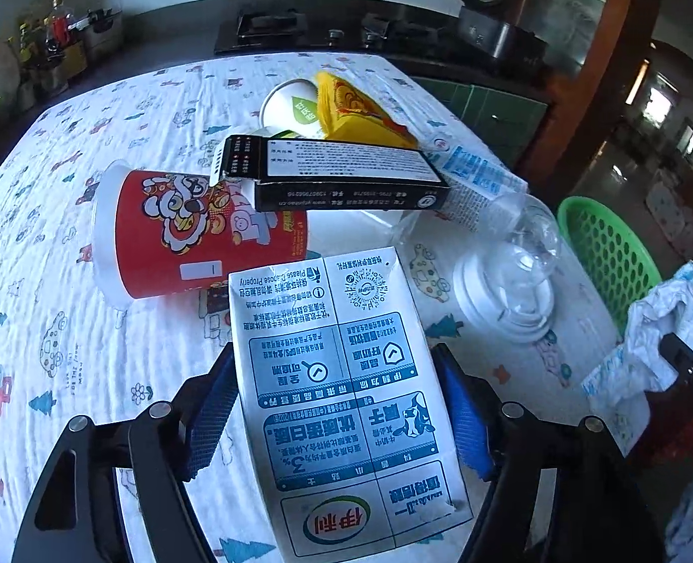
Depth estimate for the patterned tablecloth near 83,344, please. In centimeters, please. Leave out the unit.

14.9

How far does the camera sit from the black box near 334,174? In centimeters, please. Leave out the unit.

15.0

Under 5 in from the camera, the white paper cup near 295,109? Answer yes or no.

no

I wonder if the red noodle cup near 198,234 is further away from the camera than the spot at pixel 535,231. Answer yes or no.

no

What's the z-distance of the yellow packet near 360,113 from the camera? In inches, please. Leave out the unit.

6.8

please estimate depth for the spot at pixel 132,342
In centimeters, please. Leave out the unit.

15.9

